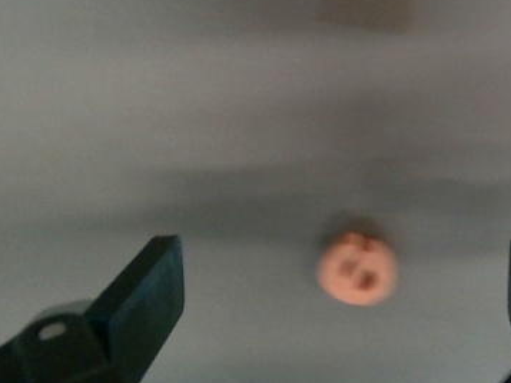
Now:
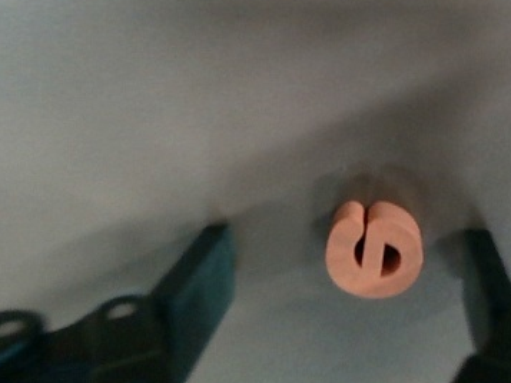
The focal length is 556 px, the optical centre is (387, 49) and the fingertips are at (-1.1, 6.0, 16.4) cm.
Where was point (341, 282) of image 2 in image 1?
[329, 284]
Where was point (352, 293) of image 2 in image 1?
[335, 296]
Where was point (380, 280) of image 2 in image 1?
[356, 292]
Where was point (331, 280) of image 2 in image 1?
[317, 280]
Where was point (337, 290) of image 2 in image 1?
[319, 288]
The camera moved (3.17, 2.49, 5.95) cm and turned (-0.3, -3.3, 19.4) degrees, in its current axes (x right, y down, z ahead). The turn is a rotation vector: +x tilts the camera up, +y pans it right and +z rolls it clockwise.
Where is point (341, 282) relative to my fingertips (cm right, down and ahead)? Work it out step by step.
Match in image 1: (329, 284)
Lens distortion: small
Without the rotation = (329, 284) rotated by (0.3, 3.3, -19.4) degrees = (441, 281)
Parallax in x = 441 - 341 = 100 px
Pixels from centre = 441 - 387 = 54 px
Depth = (focal length * move right - pixels from centre * move ahead) / parallax = (556 * 3.17 - 54 * 5.95) / 100 = (1762.52 - 321.3) / 100 = 1441.22 / 100 = 14.4 cm
Right of the camera = (x - centre x) * depth / focal length = (341 - 387) * 14.4 / 556 = -1.2 cm
Down from the camera = (y - centre y) * depth / focal length = (282 - 49) * 14.4 / 556 = 6.0 cm
From the fingertips = (right, down, depth) - fingertips = (-1.2, 6.0, 14.4) - (-1.1, 6.0, 16.4) = (-0.1, 0.0, -2.0) cm
Would the fingertips close on that exact spot? yes
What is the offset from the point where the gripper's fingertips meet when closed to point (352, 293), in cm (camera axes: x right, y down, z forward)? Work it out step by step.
Match in image 1: (335, 296)
Lens distortion: small
Without the rotation = (335, 296) rotated by (0.3, 3.3, -19.4) degrees = (451, 291)
Parallax in x = 451 - 352 = 99 px
Pixels from centre = 451 - 387 = 64 px
Depth = (focal length * move right - pixels from centre * move ahead) / parallax = (556 * 3.17 - 64 * 5.95) / 99 = (1762.52 - 380.8) / 99 = 1381.72 / 99 = 14.0 cm
Right of the camera = (x - centre x) * depth / focal length = (352 - 387) * 14.0 / 556 = -0.9 cm
Down from the camera = (y - centre y) * depth / focal length = (293 - 49) * 14.0 / 556 = 6.1 cm
From the fingertips = (right, down, depth) - fingertips = (-0.9, 6.1, 14.0) - (-1.1, 6.0, 16.4) = (0.2, 0.1, -2.4) cm
Would the fingertips close on that exact spot? yes
